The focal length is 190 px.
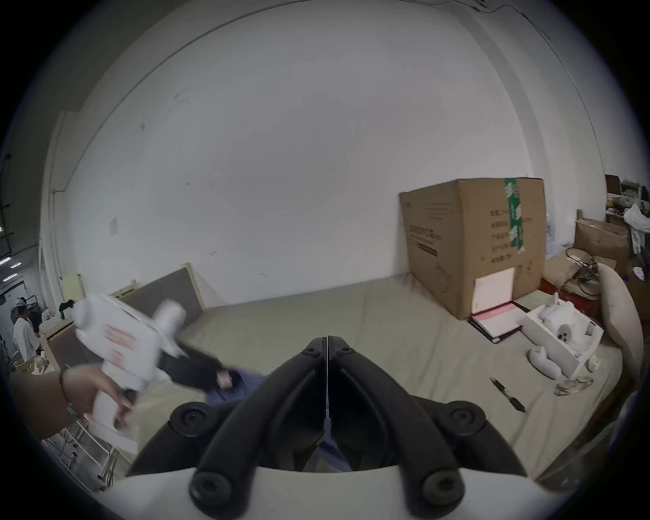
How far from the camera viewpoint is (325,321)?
821mm

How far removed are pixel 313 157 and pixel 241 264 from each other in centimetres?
81.8

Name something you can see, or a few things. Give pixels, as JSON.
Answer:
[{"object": "pen", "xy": [505, 392]}, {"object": "open binder", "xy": [496, 313]}]

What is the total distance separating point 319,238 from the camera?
1139 millimetres

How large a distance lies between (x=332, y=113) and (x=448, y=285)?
1.120 m

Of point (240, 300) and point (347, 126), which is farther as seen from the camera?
point (240, 300)

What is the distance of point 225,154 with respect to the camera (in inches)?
40.74

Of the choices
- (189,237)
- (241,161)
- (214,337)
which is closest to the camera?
(214,337)

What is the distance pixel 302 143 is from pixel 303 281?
2.812 ft

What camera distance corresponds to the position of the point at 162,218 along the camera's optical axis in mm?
1155

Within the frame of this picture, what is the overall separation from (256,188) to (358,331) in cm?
98.3

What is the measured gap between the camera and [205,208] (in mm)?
1125

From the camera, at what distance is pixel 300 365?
7.9 centimetres

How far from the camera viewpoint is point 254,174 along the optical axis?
1.063m

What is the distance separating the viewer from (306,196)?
1085 millimetres

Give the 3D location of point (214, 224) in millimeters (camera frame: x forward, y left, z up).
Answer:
(1150, 748, 242)

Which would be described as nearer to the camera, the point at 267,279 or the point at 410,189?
the point at 410,189

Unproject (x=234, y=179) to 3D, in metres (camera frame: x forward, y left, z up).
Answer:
(1.075, 0.580, 0.514)
